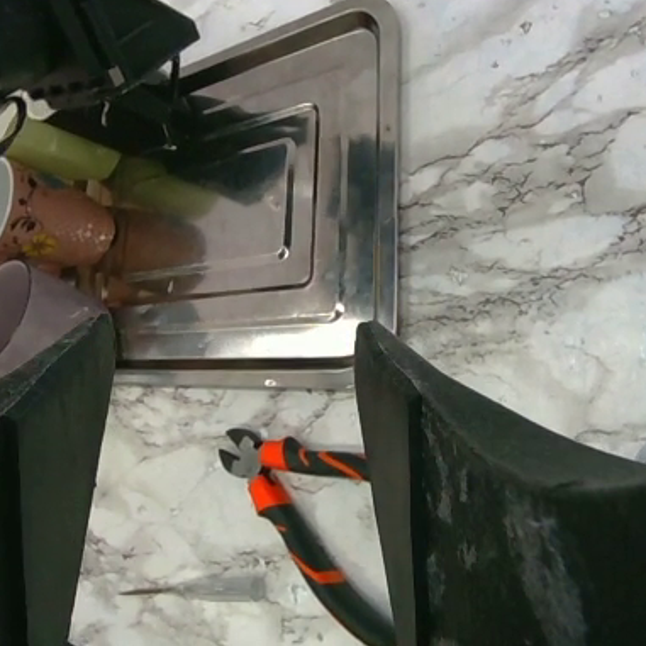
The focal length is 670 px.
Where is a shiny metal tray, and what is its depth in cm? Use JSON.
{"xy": [294, 168], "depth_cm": 46.0}
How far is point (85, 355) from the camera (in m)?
0.13
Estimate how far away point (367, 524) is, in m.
0.37
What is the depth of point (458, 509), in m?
0.07
